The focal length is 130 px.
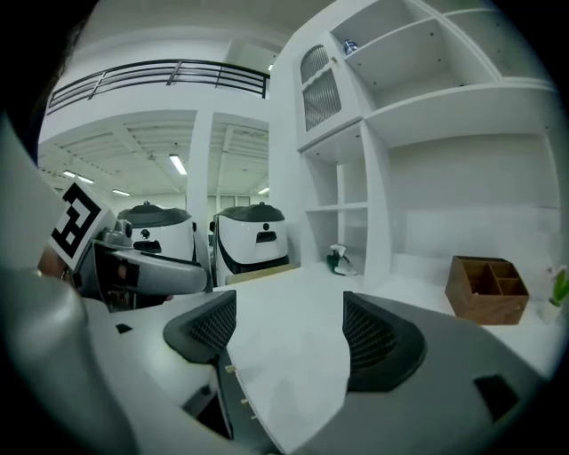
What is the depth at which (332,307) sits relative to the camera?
286mm

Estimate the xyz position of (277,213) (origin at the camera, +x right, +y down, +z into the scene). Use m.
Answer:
(-0.062, -0.106, 1.039)

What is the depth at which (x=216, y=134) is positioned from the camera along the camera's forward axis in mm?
1999

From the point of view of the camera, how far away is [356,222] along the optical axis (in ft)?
2.14

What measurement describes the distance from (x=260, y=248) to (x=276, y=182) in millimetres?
836

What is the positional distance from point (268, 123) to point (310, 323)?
7.130 feet

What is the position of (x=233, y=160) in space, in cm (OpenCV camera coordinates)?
(-130.9, -167.5, 303.7)

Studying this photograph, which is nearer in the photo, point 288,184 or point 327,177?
point 327,177

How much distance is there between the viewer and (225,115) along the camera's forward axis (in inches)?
52.57

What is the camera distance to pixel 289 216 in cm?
124.9

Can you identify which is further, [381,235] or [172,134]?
[172,134]

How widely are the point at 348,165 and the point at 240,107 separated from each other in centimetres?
173.3

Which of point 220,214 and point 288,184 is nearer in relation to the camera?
point 220,214

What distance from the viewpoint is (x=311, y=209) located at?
51.3 cm

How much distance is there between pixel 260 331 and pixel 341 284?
27.7 centimetres

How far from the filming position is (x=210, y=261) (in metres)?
1.39

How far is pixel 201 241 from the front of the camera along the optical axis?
133.4cm
